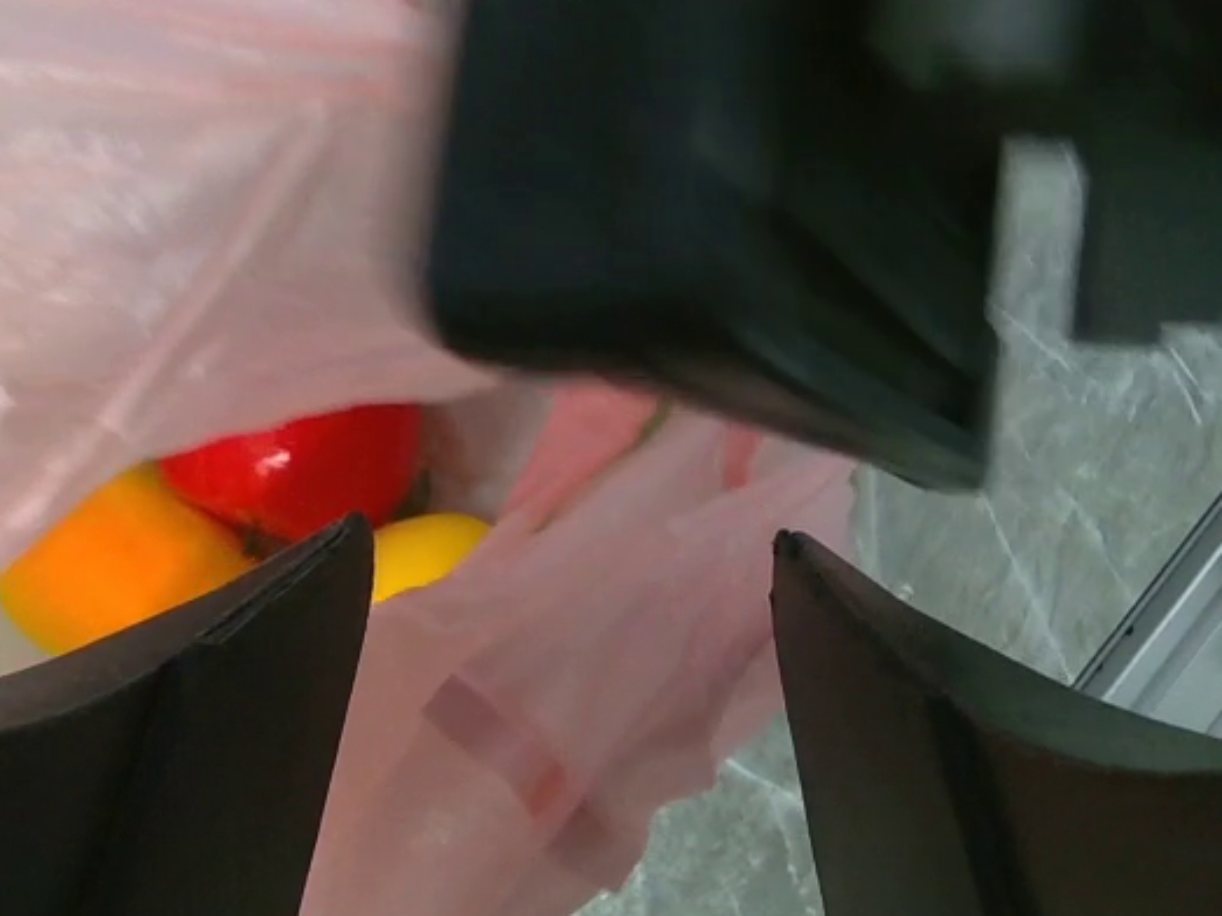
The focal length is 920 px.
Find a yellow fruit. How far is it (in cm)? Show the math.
Pixel: (129, 554)
Opposite edges: (7, 611), (202, 514)
Span in the image = √((202 - 7)² + (611 - 514)²) = 218 px
Real span ≈ 6.8 cm
Depth = focal length × real span / span in the image = 920 × 6.8 / 218 = 28.7 cm
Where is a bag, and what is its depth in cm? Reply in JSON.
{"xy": [150, 106], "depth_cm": 14.1}
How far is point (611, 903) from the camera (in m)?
0.325
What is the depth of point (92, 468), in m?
0.143
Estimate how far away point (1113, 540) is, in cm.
35.9
